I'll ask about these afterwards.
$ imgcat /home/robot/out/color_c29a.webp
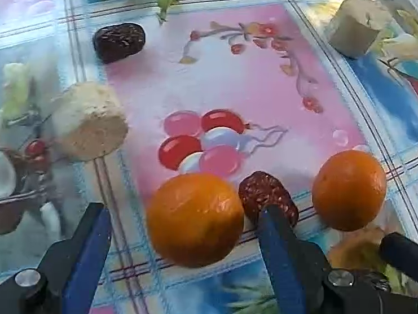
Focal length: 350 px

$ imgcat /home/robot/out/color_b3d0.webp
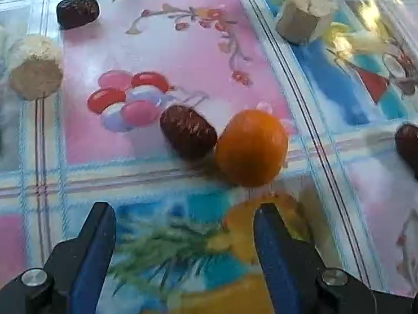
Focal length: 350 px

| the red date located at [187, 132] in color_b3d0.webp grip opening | 1.2 inches |
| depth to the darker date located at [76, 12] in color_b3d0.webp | 7.5 inches |
